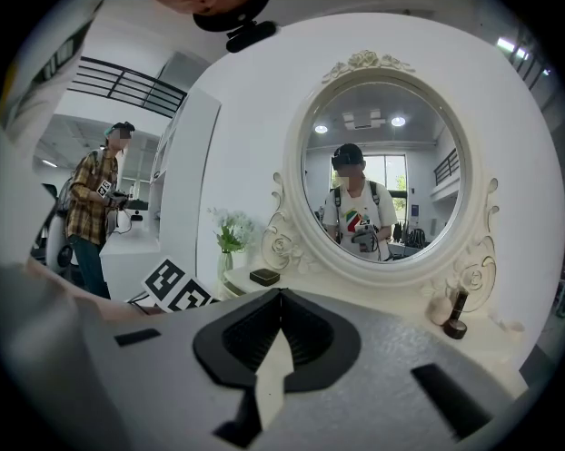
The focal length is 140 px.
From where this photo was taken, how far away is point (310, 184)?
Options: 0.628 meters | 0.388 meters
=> 0.388 meters
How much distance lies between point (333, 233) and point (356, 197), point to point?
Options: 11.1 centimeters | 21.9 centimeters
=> 11.1 centimeters
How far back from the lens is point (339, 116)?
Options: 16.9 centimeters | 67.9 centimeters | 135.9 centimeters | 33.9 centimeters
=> 33.9 centimeters
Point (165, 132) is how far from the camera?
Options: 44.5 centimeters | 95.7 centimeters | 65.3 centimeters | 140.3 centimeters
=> 95.7 centimeters
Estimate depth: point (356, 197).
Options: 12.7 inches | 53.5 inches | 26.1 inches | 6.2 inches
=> 12.7 inches
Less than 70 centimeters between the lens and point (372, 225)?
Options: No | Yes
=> Yes
